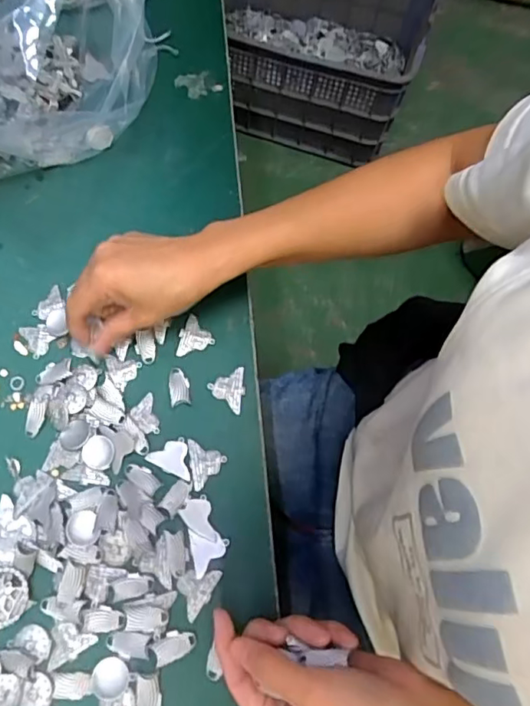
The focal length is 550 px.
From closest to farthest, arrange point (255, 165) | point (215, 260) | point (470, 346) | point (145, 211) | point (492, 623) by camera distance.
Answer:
point (492, 623), point (470, 346), point (215, 260), point (145, 211), point (255, 165)

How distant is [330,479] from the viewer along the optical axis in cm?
51.5

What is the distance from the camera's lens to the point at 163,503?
39.1 centimetres

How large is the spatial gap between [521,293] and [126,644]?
316 millimetres

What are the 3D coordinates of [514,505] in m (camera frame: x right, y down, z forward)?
(0.095, 0.058, 0.233)

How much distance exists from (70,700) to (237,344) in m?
0.263

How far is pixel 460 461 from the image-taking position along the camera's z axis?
0.255 metres

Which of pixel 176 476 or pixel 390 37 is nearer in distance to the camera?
pixel 176 476

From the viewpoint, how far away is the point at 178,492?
1.291 feet

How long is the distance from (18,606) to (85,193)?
1.076ft

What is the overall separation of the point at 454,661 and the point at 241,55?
120.9 centimetres

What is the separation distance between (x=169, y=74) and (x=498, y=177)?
1.125ft

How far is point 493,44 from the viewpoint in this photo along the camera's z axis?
154.5 centimetres

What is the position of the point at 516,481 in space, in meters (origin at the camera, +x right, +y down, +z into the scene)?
(0.096, 0.049, 0.234)

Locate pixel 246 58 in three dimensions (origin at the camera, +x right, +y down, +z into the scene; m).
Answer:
(-0.046, -0.656, 1.169)

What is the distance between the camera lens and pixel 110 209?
1.528ft

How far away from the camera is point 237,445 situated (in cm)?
41.1

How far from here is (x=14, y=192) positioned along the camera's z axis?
46.0cm

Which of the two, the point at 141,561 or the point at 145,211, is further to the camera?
the point at 145,211

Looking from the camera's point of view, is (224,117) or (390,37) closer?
(224,117)

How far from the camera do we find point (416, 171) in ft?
1.312

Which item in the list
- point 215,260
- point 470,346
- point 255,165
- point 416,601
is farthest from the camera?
point 255,165

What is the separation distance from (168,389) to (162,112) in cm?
26.9
